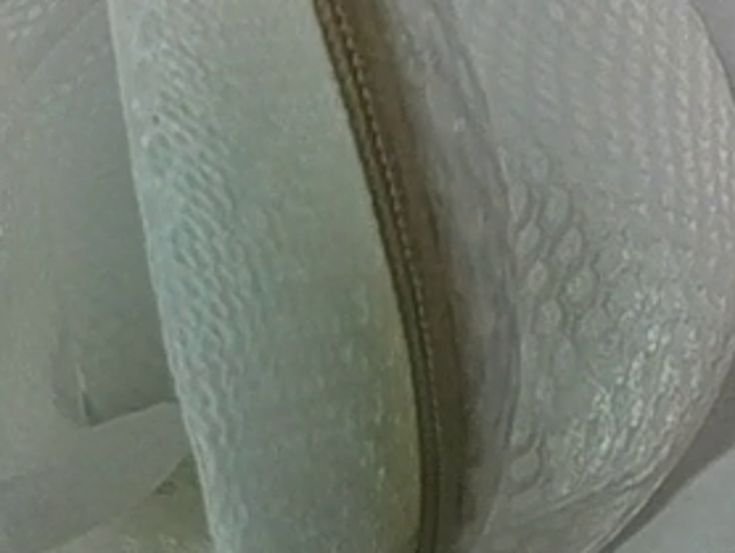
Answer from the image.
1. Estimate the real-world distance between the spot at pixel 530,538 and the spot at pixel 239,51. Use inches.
3 in
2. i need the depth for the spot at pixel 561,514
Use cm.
11 cm
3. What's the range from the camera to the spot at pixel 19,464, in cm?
9 cm
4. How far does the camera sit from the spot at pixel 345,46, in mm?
82 mm
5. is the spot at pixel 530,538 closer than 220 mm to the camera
yes
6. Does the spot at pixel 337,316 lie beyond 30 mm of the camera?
yes
